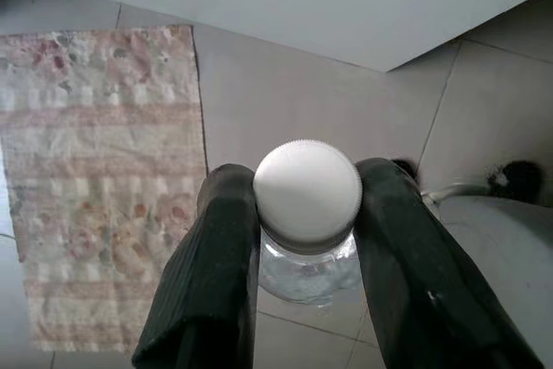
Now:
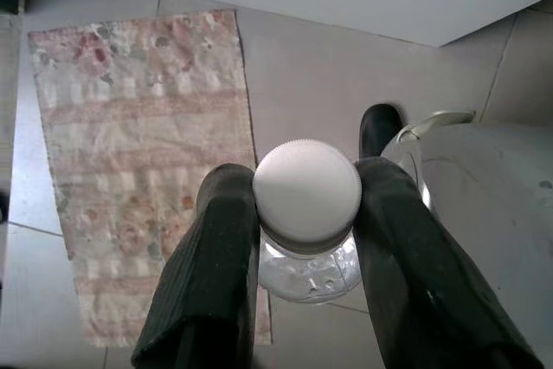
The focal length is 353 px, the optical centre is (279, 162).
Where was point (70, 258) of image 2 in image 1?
[21, 261]
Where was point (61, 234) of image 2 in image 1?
[13, 236]
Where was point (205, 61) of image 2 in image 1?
[161, 74]
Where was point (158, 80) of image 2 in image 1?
[115, 90]
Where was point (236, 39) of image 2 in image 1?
[192, 54]
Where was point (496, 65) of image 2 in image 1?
[439, 92]
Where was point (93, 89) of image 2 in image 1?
[51, 95]
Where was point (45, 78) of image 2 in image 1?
[3, 82]
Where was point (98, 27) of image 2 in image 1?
[58, 35]
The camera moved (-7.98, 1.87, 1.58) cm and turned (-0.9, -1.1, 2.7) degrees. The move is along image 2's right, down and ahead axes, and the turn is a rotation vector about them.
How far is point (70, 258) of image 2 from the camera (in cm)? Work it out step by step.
In image 1: (21, 261)
Lens distortion: small
With the camera's turn undone = (21, 261) rotated by (0.9, 1.1, -2.7) degrees = (37, 265)
Parallax in x = 37 − 70 = -33 px
Pixels from centre = 37 − 279 = -242 px
Depth = (focal length × move right − pixels from centre × move ahead) ÷ parallax = (353 × (-7.98) − (-242) × 1.58) ÷ (-33) = (-2816.94 − (-382.36)) ÷ (-33) = -2434.58 ÷ (-33) = 73.8 cm
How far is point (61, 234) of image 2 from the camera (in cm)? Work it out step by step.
In image 1: (13, 236)
Lens distortion: small
With the camera's turn undone = (13, 236) rotated by (0.9, 1.1, -2.7) degrees = (28, 241)
Parallax in x = 28 − 61 = -33 px
Pixels from centre = 28 − 279 = -251 px
Depth = (focal length × move right − pixels from centre × move ahead) ÷ parallax = (353 × (-7.98) − (-251) × 1.58) ÷ (-33) = (-2816.94 − (-396.58)) ÷ (-33) = -2420.36 ÷ (-33) = 73.3 cm
